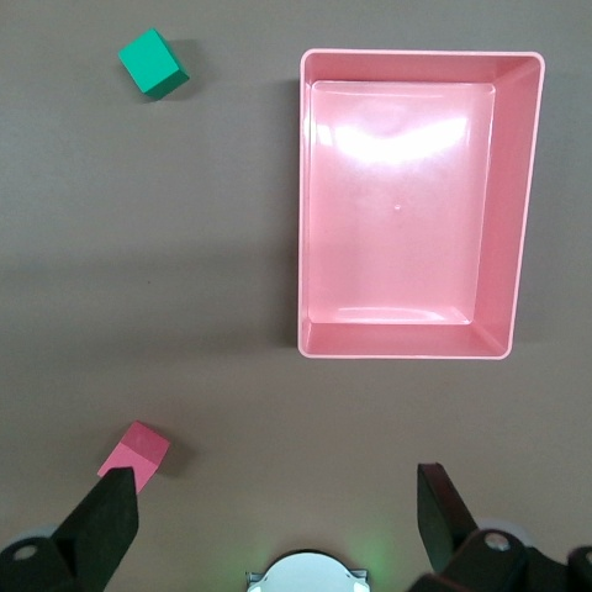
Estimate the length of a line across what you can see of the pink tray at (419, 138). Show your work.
Physical size: about 32.1 cm
Edge pixels: (419, 356), (422, 52)
Apparent size = sqrt((422 - 419)^2 + (356 - 52)^2) = 304 px
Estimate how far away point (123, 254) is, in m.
0.611
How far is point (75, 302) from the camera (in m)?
0.627
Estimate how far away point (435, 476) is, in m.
0.136
